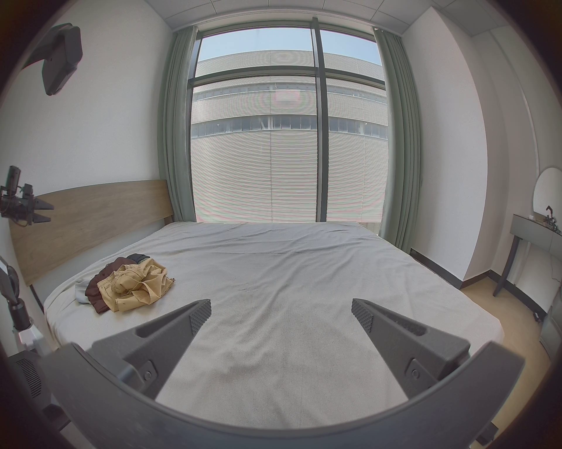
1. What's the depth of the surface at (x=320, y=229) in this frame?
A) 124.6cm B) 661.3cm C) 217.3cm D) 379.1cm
A
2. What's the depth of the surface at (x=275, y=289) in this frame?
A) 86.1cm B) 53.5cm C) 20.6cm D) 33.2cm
B
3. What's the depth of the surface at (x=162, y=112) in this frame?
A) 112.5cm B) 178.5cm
A
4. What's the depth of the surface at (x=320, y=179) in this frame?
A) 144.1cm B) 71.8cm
A
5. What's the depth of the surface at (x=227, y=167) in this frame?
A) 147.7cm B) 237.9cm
A
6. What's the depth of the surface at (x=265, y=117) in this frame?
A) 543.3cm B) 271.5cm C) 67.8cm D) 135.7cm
D
